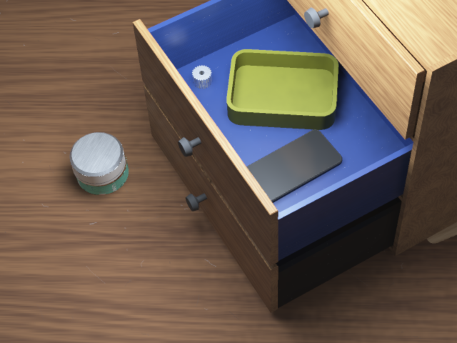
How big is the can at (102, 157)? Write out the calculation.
Real span ≈ 8.2 cm
Opposite edges: (71, 165), (123, 152)
Span in pixels = √((123 - 71)² + (165 - 152)²) = 54 px
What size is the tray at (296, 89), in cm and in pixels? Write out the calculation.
Real span ≈ 16.0 cm
Opposite edges: (228, 86), (336, 92)
Span in pixels = √((336 - 228)² + (92 - 86)²) = 108 px
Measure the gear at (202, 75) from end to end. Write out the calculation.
Real span ≈ 3.6 cm
Opposite edges: (202, 65), (202, 88)
Span in pixels = 88 - 65 = 23 px
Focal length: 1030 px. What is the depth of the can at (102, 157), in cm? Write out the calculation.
Depth = focal length × real span / span in pixels = 1030 × 8.2 / 54 = 156.4 cm
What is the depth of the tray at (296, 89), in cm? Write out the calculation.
Depth = focal length × real span / span in pixels = 1030 × 16.0 / 108 = 152.6 cm
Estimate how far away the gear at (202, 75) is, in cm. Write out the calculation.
Depth = focal length × real span / span in pixels = 1030 × 3.6 / 23 = 161.2 cm
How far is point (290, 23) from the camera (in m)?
1.634
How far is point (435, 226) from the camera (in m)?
1.569
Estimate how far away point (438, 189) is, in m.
1.469
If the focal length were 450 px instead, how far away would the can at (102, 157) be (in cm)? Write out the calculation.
Depth = focal length × real span / span in pixels = 450 × 8.2 / 54 = 68.3 cm
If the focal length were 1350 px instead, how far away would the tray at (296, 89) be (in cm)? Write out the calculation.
Depth = focal length × real span / span in pixels = 1350 × 16.0 / 108 = 200.0 cm
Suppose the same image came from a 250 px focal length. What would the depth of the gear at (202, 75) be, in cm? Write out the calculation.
Depth = focal length × real span / span in pixels = 250 × 3.6 / 23 = 39.1 cm
